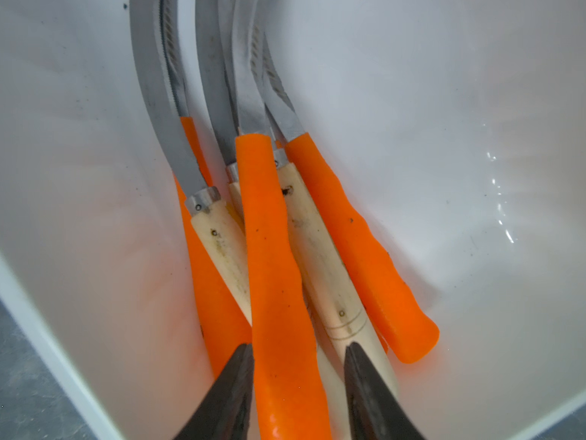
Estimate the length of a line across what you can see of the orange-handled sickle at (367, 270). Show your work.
Physical span ~ 14.4 cm
Edges: (285, 146), (424, 354)
Span in the image = sqrt((424 - 285)**2 + (354 - 146)**2) = 250 px
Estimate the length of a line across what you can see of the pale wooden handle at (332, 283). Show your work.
Physical span ~ 2.2 cm
Edges: (309, 295), (348, 276)
Span in the image = sqrt((348 - 309)**2 + (295 - 276)**2) = 43 px
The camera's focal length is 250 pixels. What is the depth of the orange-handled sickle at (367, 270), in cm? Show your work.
Distance from the camera = focal length * physical span / span in the image = 250 * 14.4 / 250 = 14.4 cm
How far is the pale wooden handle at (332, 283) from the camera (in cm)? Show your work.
Distance from the camera = focal length * physical span / span in the image = 250 * 2.2 / 43 = 12.8 cm
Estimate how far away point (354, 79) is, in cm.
15.0
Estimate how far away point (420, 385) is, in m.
0.15
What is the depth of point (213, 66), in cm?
12.4
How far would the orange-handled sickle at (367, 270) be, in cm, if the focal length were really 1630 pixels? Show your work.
Distance from the camera = focal length * physical span / span in the image = 1630 * 14.4 / 250 = 93.9 cm
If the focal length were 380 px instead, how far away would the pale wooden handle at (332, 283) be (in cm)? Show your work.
Distance from the camera = focal length * physical span / span in the image = 380 * 2.2 / 43 = 19.4 cm
